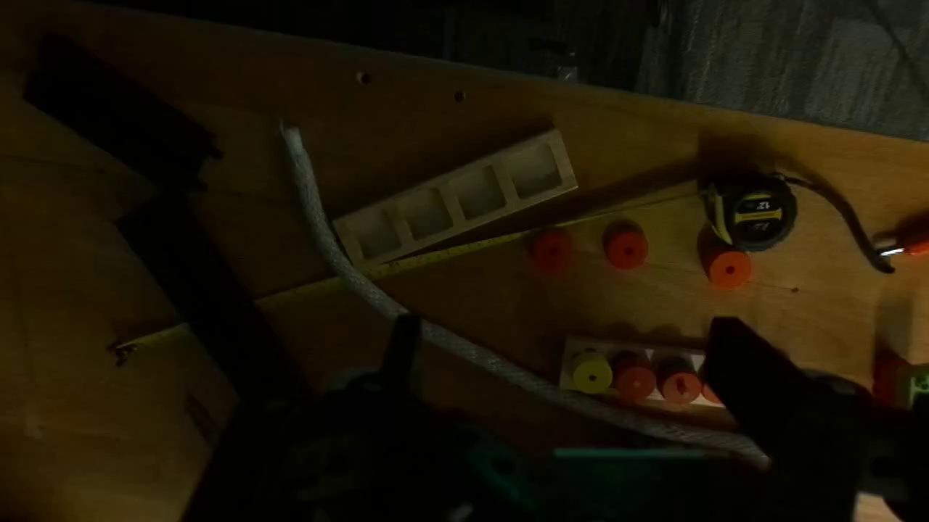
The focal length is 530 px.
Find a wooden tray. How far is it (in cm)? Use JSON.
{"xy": [451, 199], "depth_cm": 46.5}
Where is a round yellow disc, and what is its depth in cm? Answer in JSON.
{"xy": [591, 372], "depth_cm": 49.2}
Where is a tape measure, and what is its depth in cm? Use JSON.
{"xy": [758, 215], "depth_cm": 42.9}
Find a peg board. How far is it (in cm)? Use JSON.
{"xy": [610, 348], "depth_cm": 50.7}
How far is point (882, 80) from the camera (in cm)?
118.7
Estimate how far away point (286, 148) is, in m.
0.47
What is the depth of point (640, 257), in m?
0.47
